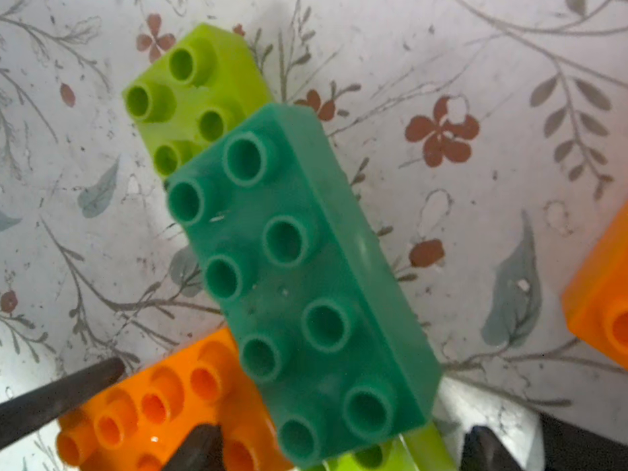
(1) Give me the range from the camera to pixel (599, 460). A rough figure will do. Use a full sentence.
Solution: In this image, the depth of pixel (599, 460) is roughly 10 cm.
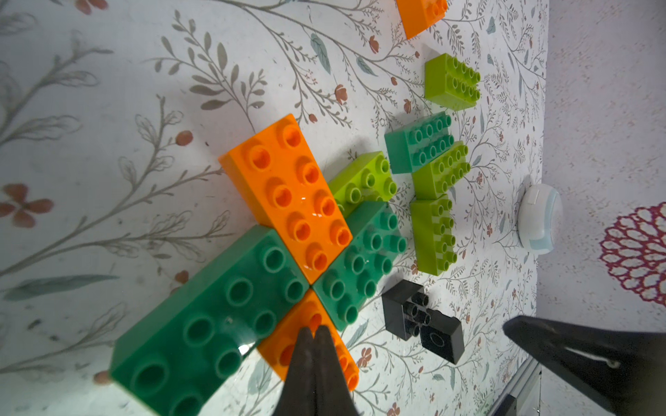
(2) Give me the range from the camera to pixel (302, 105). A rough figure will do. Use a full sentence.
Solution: In this image, the depth of pixel (302, 105) is roughly 14 cm.
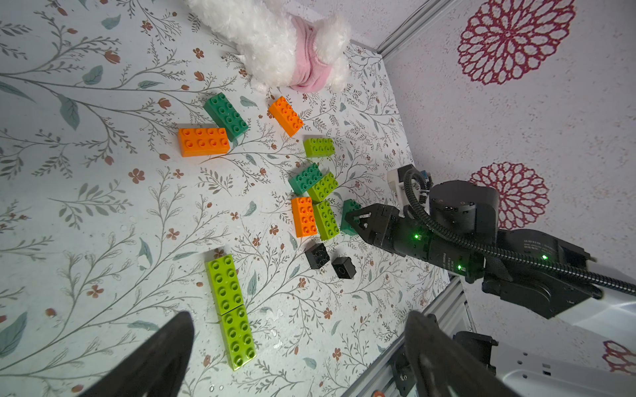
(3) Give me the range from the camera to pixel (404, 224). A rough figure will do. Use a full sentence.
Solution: In this image, the depth of pixel (404, 224) is roughly 36 cm.
